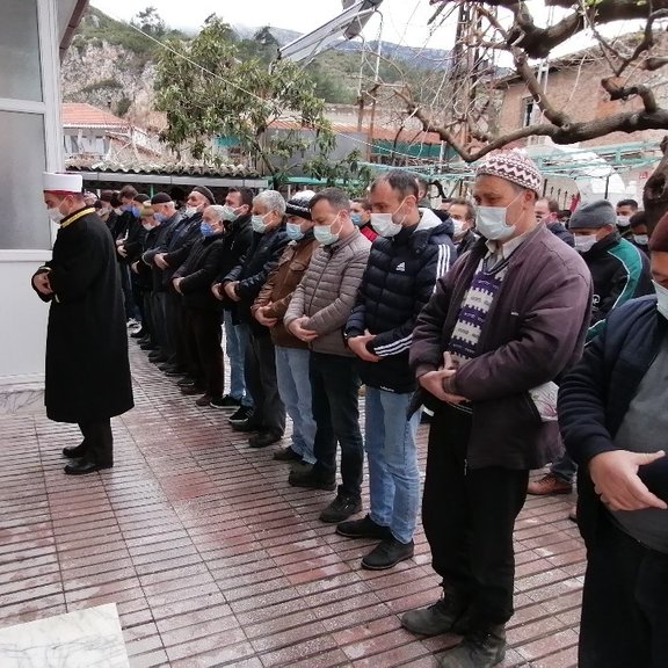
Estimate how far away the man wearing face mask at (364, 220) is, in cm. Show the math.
Opposite edges: (359, 199), (373, 242)
Actual size ≈ 35.0 cm
Size in the image = √((373 - 359)² + (242 - 199)²) = 45 px
Focal length ≈ 620 px
Depth = focal length · actual size / size in the image = 620 · 35.0 / 45 = 482.2 cm
